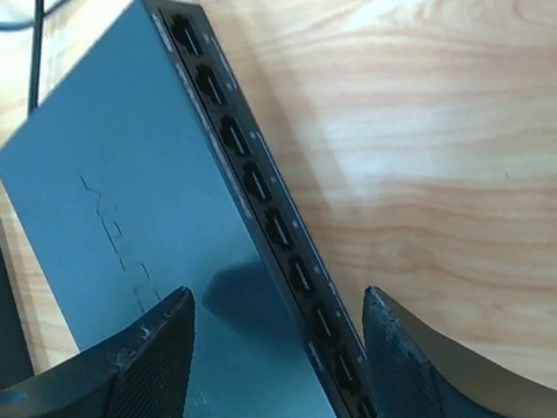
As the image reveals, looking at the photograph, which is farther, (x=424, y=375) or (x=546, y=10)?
(x=546, y=10)

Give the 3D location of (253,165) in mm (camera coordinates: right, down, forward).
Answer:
(-7, -12, 150)

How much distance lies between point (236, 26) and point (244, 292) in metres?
0.078

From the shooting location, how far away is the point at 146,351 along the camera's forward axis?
0.319ft

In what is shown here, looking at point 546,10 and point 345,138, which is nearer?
point 546,10

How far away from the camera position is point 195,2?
163mm

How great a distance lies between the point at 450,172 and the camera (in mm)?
131

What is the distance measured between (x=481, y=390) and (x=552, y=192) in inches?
2.39

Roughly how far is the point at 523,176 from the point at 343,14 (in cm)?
6.1

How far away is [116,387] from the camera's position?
0.265 ft

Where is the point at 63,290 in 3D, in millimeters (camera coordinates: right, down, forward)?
(-78, 30, 191)

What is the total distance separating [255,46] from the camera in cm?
15.5

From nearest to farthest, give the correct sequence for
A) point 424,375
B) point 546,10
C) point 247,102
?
1. point 424,375
2. point 546,10
3. point 247,102

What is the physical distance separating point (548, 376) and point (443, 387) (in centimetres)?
6.4

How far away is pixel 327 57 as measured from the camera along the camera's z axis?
0.143 meters

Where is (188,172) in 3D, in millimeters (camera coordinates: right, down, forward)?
(-25, -10, 145)

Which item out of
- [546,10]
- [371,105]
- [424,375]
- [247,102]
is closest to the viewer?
[424,375]

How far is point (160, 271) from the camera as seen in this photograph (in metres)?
0.160

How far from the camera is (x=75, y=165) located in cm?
17.2

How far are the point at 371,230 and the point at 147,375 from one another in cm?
7.4

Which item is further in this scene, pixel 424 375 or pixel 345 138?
pixel 345 138

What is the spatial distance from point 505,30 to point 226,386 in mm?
119

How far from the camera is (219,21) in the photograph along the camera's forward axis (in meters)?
0.160
